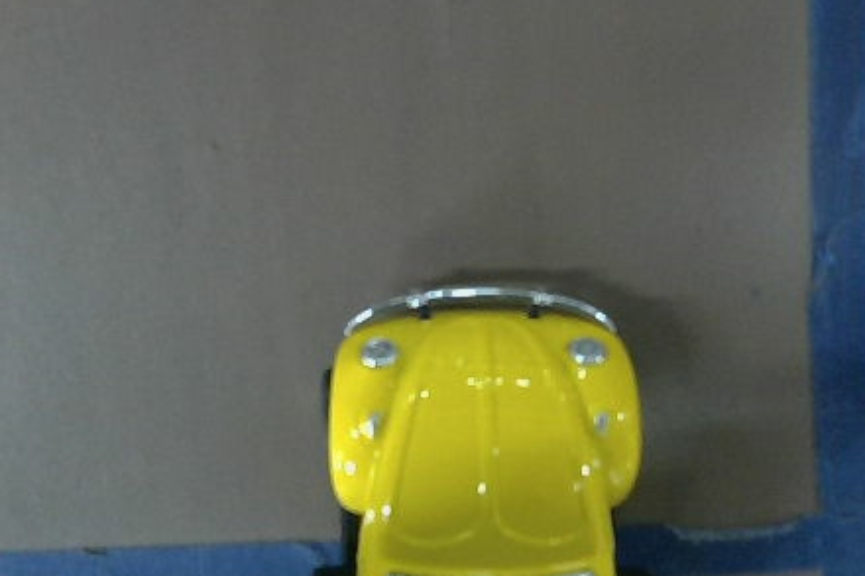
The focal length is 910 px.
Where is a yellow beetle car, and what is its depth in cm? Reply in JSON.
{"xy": [486, 409], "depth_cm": 13.0}
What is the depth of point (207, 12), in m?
0.153
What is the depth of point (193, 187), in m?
0.158
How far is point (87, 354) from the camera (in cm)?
16.2
